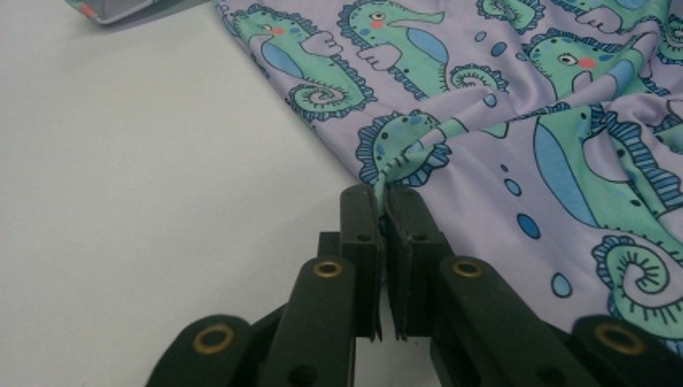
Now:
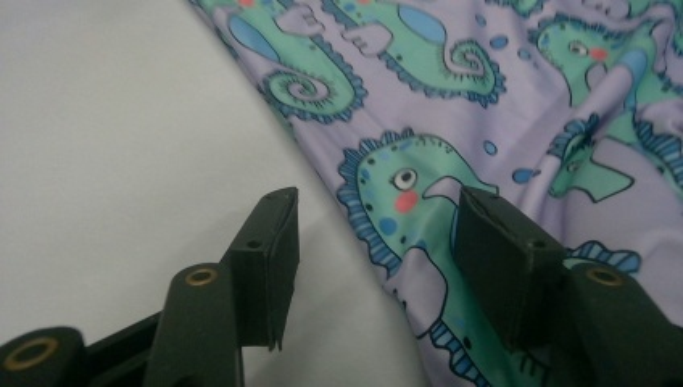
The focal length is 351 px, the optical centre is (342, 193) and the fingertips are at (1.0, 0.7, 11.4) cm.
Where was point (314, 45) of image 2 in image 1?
[333, 63]
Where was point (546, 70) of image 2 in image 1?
[536, 77]
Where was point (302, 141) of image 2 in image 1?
[325, 137]
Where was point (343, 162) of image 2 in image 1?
[360, 146]
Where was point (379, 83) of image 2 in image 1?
[387, 90]
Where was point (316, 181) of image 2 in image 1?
[342, 170]
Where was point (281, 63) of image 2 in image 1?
[304, 79]
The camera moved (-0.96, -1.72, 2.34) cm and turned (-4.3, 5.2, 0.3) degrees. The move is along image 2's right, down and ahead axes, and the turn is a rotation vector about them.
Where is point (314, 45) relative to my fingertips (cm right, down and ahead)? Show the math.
In image 1: (333, 63)
Lens distortion: small
Without the rotation = (333, 63) rotated by (4.3, -5.2, -0.3) degrees = (299, 31)
Shift in x = 299 - 314 = -15 px
Pixels from centre = 299 - 342 = -43 px
Depth = (focal length * move right - pixels from centre * move ahead) / shift = (351 * (-0.96) - (-43) * 2.34) / (-15) = (-336.96 - (-100.62)) / (-15) = -236.34 / (-15) = 15.8 cm
Right of the camera = (x - centre x) * depth / focal length = (314 - 342) * 15.8 / 351 = -1.3 cm
Down from the camera = (y - centre y) * depth / focal length = (45 - 193) * 15.8 / 351 = -6.7 cm
From the fingertips = (right, down, depth) - fingertips = (-1.3, -6.7, 15.8) - (1.0, 0.7, 11.4) = (-2.3, -7.4, 4.4) cm
Would the fingertips close on that exact spot? no
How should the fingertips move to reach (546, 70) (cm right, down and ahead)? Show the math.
In image 1: (536, 77)
Lens distortion: small
Without the rotation = (536, 77) rotated by (4.3, -5.2, -0.3) degrees = (500, 52)
Shift in x = 500 - 546 = -46 px
Pixels from centre = 500 - 342 = 158 px
Depth = (focal length * move right - pixels from centre * move ahead) / shift = (351 * (-0.96) - 158 * 2.34) / (-46) = (-336.96 - 369.72) / (-46) = -706.68 / (-46) = 15.4 cm
Right of the camera ≈ 9.1 cm
Down from the camera ≈ -5.5 cm
From the fingertips = (right, down, depth) - fingertips = (9.1, -5.5, 15.4) - (1.0, 0.7, 11.4) = (8.1, -6.2, 4.0) cm
Would the fingertips close on that exact spot? no
